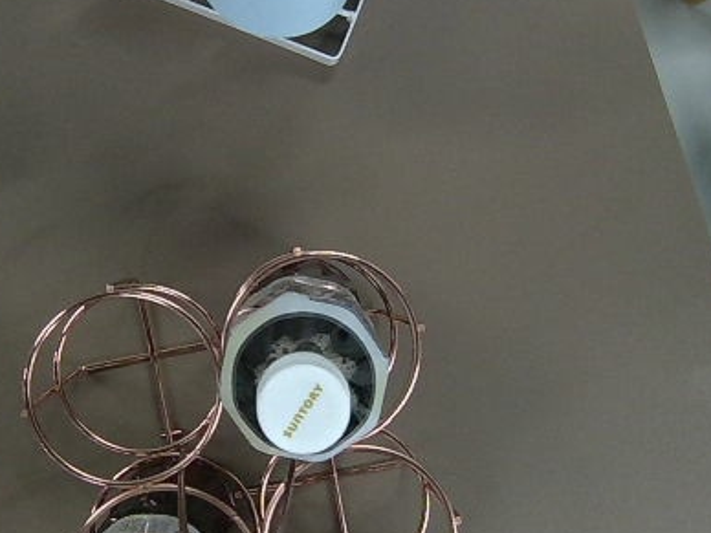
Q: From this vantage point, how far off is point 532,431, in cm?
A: 49 cm
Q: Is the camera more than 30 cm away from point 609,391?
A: yes
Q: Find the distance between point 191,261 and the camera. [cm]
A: 47 cm
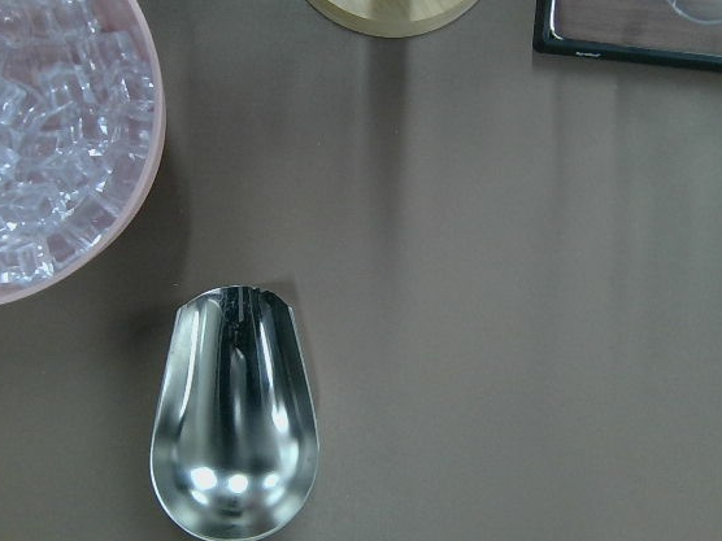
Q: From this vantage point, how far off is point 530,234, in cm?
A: 39 cm
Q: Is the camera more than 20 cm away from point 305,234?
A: yes
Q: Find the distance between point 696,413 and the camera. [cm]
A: 40 cm
